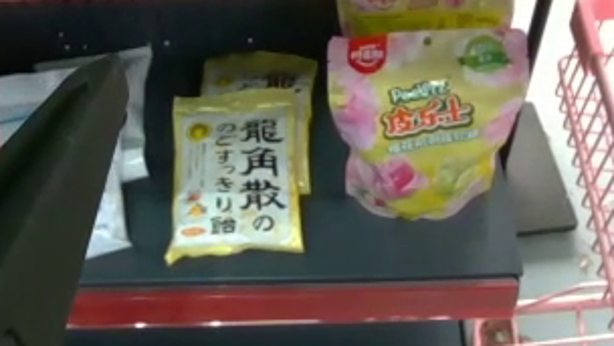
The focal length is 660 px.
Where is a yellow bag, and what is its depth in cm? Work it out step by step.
Location: (233, 128)
Opposite edges: (227, 93), (234, 252)
Size in the image = sqrt((234 - 227)**2 + (252 - 93)**2) = 159 px
Actual size ~ 17.5 cm
Depth = focal length * actual size / size in the image = 660 * 17.5 / 159 = 72.6 cm
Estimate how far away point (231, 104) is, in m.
0.722
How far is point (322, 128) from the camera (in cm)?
76.5
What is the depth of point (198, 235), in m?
0.655
